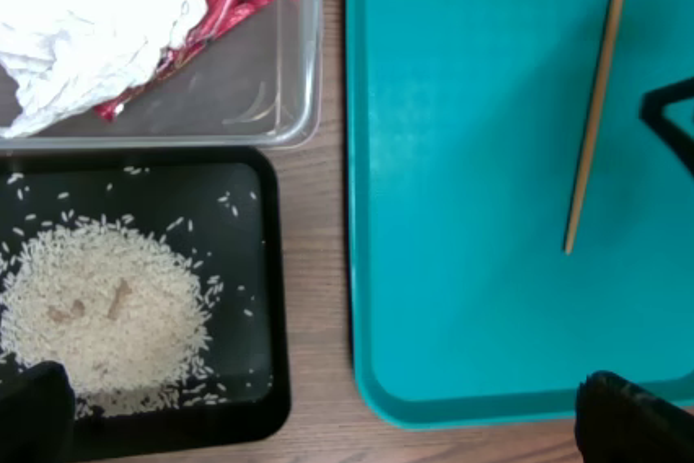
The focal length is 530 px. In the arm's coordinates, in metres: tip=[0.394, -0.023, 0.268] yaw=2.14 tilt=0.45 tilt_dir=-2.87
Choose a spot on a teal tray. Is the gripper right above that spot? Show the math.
Teal tray: at (491, 317)
Spot straight below the gripper: (269, 242)
Offset right in the picture ≈ 0.162 m
Offset up in the picture ≈ -0.056 m
Picture right, in the arm's axes = (cos(yaw), sin(yaw)) = (cos(2.14), sin(2.14)) = (-0.539, 0.842)
Picture up, in the arm's axes = (-sin(yaw), cos(yaw)) = (-0.842, -0.539)
Move = offset right × picture right + offset up × picture up = 0.162 × (-0.539, 0.842) + (-0.056) × (-0.842, -0.539) = (-0.040, 0.167) m
New position = tip + move = (0.394, -0.023) + (-0.040, 0.167) = (0.354, 0.144) m
Length of the move = √((-0.040)² + 0.167²) = 0.172 m
Lined up (within 0.02 m)? 0.172 ≥ 0.02, so no
